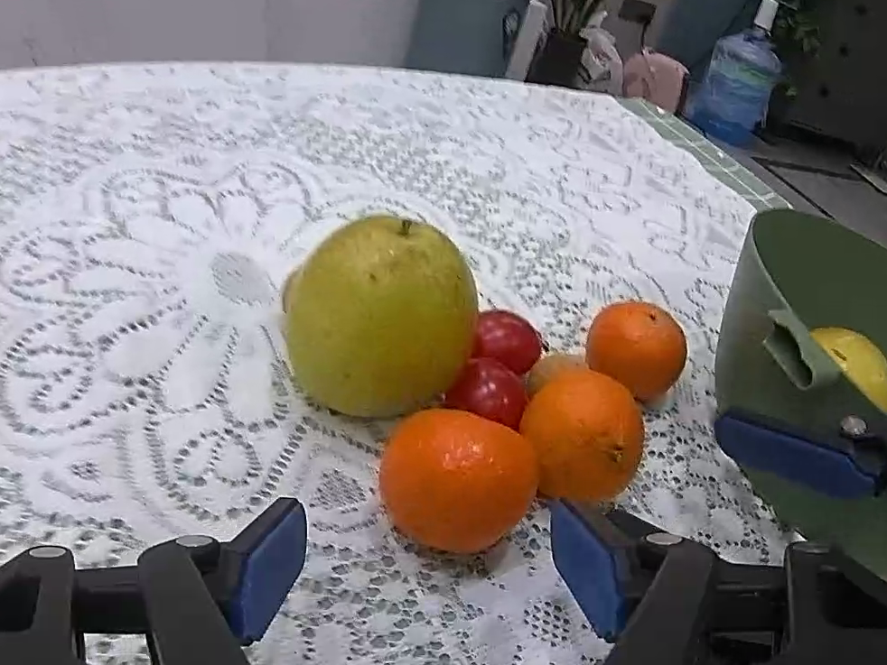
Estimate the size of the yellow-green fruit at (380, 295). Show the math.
Physical span ≈ 6.4 cm
Opposite edges: (375, 417), (385, 215)
Span in pixels = √((385 - 375)² + (417 - 215)²) = 202 px
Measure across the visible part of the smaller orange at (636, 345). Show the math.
Physical span ≈ 4.3 cm
Opposite edges: (595, 318), (681, 374)
Span in pixels = √((681 - 595)² + (374 - 318)²) = 103 px
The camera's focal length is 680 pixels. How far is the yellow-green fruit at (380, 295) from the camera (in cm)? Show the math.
Depth = focal length × physical span / span in pixels = 680 × 6.4 / 202 = 21.5 cm
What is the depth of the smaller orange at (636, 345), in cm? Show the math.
Depth = focal length × physical span / span in pixels = 680 × 4.3 / 103 = 28.4 cm
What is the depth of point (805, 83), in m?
2.303
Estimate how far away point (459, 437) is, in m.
0.185
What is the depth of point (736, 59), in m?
2.076
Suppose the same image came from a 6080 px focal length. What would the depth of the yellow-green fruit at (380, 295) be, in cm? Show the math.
Depth = focal length × physical span / span in pixels = 6080 × 6.4 / 202 = 192.6 cm
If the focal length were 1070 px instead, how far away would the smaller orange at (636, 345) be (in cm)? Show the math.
Depth = focal length × physical span / span in pixels = 1070 × 4.3 / 103 = 44.7 cm
